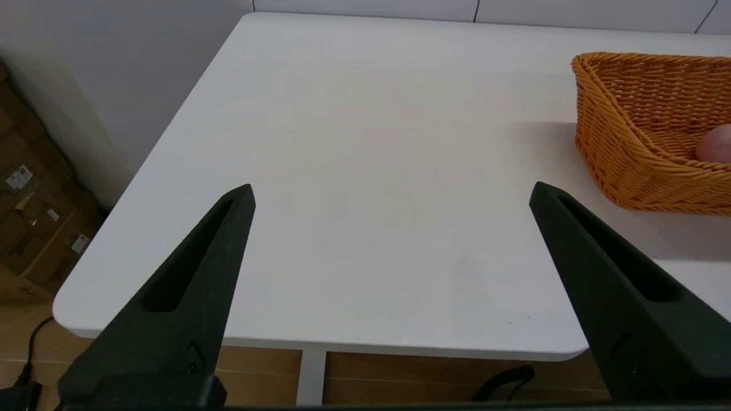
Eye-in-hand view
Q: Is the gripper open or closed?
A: The gripper is open.
Q: Please tell me whether the point at 271,315 or the point at 43,343 is farther from the camera.
A: The farther one is the point at 43,343.
Q: How much is the distance from the point at 293,48 to the basket at 628,154?
A: Best guess: 0.475 metres.
Q: Could you estimate how far the basket at 628,154 is from the camera?
A: It's about 0.321 metres away.
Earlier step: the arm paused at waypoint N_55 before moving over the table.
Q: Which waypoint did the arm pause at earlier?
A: Waypoint N_55.
Q: How far from the camera would you say the point at 342,163 is?
A: Maybe 0.403 metres.
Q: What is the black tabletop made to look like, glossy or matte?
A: The tabletop is white, not black.
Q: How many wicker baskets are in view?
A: There is one wicker basket.
